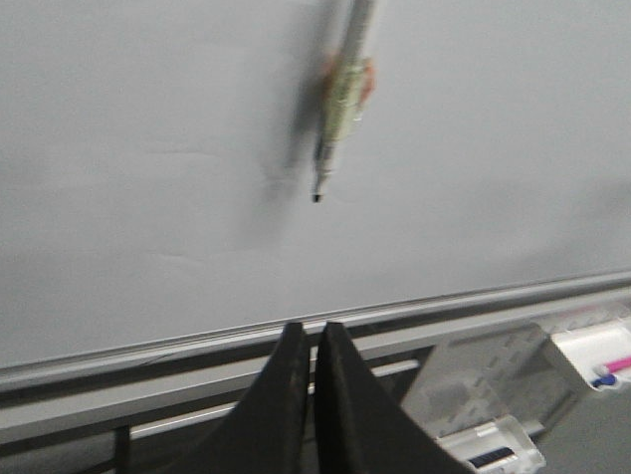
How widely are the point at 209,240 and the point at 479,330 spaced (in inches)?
12.76

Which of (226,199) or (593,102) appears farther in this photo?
(593,102)

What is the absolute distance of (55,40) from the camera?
19.7 cm

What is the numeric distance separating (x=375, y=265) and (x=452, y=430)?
442 mm

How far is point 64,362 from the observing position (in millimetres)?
321

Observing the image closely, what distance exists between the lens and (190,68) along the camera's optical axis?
22.4 centimetres

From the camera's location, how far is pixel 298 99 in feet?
0.834

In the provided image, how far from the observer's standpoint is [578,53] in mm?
305

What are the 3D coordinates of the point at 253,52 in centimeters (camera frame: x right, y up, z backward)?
(-2.9, 8.7, -22.9)

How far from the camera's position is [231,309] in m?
0.349

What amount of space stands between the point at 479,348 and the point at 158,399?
35.0 centimetres

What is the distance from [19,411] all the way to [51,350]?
65 millimetres

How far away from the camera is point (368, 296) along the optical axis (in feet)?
1.316

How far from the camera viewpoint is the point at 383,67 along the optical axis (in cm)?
25.9

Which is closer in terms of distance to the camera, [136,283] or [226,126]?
[226,126]

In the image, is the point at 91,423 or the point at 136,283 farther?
the point at 91,423

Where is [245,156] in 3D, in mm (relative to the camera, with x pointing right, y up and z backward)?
(-38, 44, -267)

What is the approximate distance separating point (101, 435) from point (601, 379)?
0.556 m

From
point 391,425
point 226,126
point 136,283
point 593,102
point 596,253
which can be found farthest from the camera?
point 596,253

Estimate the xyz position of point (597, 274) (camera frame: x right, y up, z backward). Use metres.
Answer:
(0.302, -0.040, -0.531)

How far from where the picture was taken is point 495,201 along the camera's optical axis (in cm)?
37.7

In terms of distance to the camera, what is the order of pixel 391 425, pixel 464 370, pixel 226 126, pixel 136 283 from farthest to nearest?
pixel 464 370 → pixel 136 283 → pixel 226 126 → pixel 391 425

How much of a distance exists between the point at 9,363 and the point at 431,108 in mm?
300
